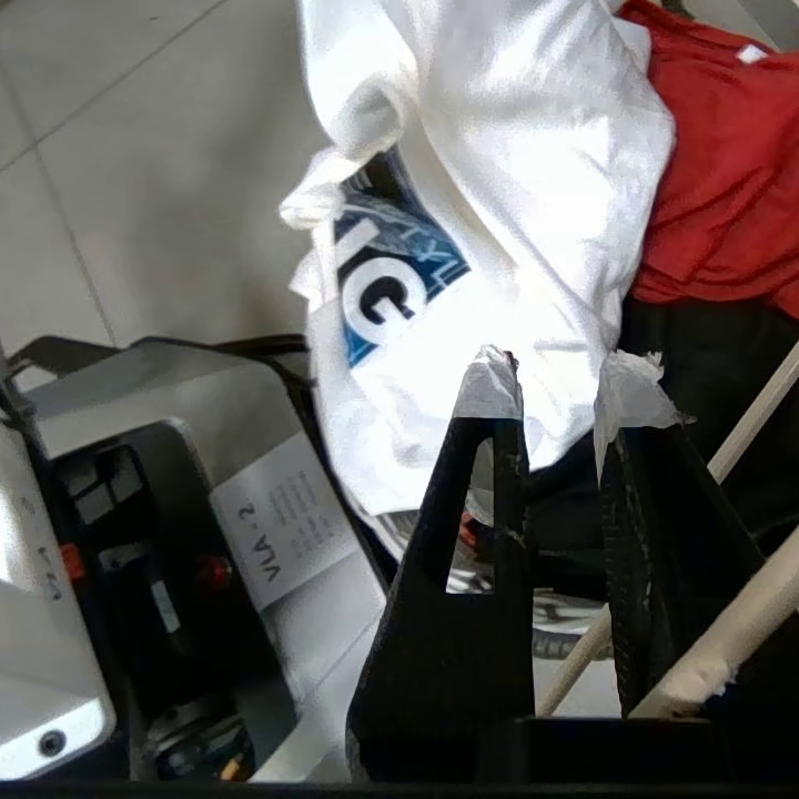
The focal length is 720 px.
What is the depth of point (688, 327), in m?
0.41
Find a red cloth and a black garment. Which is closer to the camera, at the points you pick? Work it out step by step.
Red cloth: pixel (792, 120), depth ≈ 35.2 cm
Black garment: pixel (724, 342), depth ≈ 39.7 cm
Compare the depths: 35.2 < 39.7
Answer: red cloth
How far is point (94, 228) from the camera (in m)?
0.97
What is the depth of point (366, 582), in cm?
50.9
